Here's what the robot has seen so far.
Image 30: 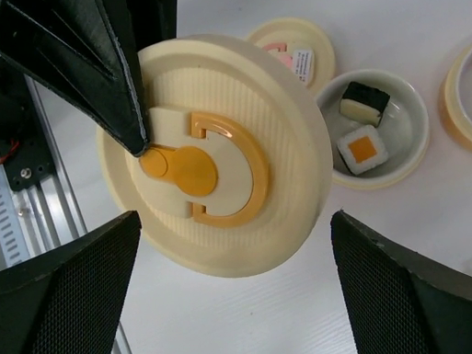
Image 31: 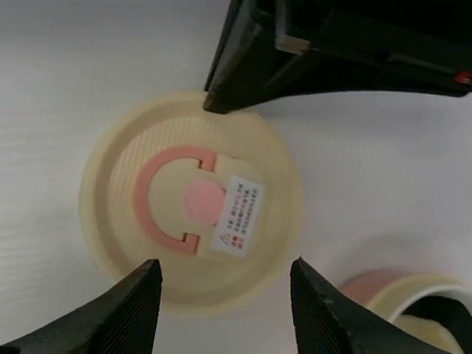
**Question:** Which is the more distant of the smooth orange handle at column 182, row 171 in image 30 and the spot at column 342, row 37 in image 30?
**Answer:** the spot at column 342, row 37 in image 30

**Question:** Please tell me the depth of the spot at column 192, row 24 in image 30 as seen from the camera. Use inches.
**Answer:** 17.7 inches

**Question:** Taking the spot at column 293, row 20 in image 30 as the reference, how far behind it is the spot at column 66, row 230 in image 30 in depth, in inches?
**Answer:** 3.0 inches

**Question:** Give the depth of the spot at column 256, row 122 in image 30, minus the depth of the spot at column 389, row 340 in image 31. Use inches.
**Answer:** 2.5 inches

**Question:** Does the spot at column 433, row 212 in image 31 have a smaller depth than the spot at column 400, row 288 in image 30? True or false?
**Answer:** false

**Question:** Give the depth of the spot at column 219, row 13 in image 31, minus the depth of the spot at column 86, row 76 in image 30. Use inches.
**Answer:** 4.1 inches

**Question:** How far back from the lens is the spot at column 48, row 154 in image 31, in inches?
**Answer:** 8.5 inches

